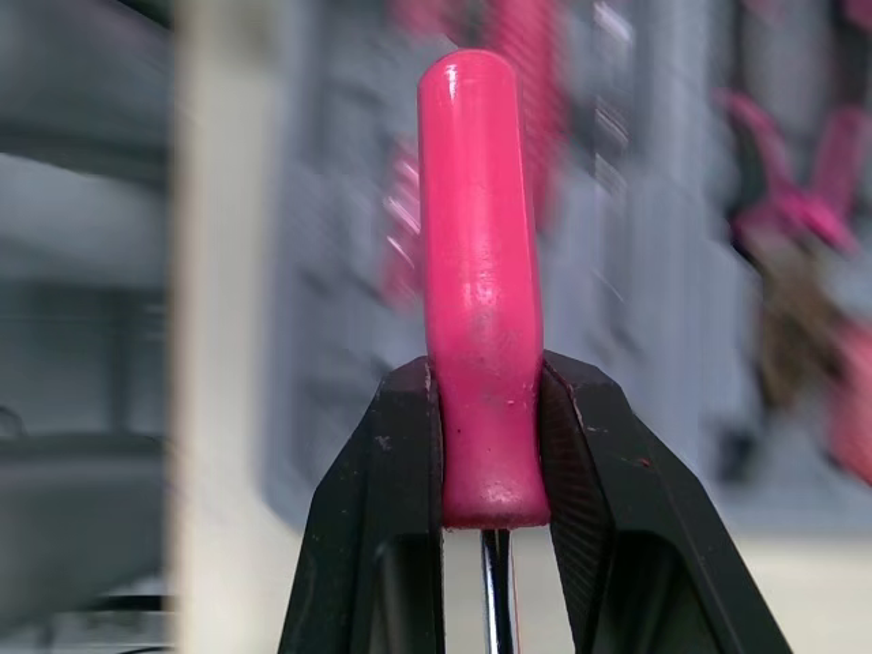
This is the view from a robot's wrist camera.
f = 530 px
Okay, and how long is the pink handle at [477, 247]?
8.2 cm
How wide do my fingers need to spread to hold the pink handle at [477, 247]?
1.9 cm
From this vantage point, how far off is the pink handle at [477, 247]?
9.0 cm
